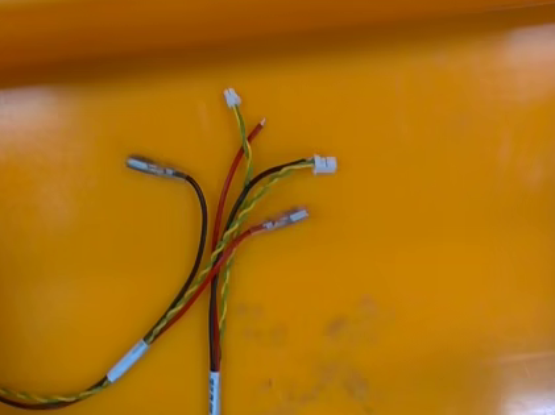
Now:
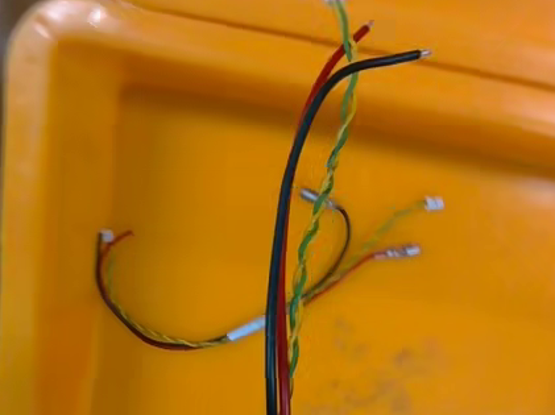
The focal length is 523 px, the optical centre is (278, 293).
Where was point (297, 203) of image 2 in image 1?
[128, 179]
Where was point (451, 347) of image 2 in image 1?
[393, 298]
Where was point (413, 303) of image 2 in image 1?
[325, 260]
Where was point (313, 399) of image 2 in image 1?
[247, 411]
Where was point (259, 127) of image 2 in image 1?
[43, 98]
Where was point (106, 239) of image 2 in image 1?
out of view
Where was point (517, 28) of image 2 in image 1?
out of view
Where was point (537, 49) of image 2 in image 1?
out of view
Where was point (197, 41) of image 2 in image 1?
out of view
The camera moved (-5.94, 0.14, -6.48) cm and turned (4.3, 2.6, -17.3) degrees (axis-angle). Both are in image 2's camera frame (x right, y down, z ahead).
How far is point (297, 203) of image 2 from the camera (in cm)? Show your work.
In image 1: (128, 179)
Lens distortion: small
With the camera's turn undone = (128, 179) rotated by (-4.3, -2.6, 17.3) degrees = (140, 175)
Shift in x = 140 − 297 = -157 px
Pixels from centre = 140 − 278 = -138 px
Depth = (focal length × move right − pixels from centre × move ahead) ÷ shift = (523 × (-5.94) − (-138) × (-6.48)) ÷ (-157) = (-3106.62 − 894.24) ÷ (-157) = -4000.86 ÷ (-157) = 25.5 cm
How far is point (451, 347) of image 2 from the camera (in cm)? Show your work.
In image 1: (393, 298)
Lens distortion: small
With the camera's turn undone = (393, 298) rotated by (-4.3, -2.6, 17.3) degrees = (357, 367)
Shift in x = 357 − 451 = -94 px
Pixels from centre = 357 − 278 = 79 px
Depth = (focal length × move right − pixels from centre × move ahead) ÷ shift = (523 × (-5.94) − 79 × (-6.48)) ÷ (-94) = (-3106.62 − (-511.92)) ÷ (-94) = -2594.7 ÷ (-94) = 27.6 cm
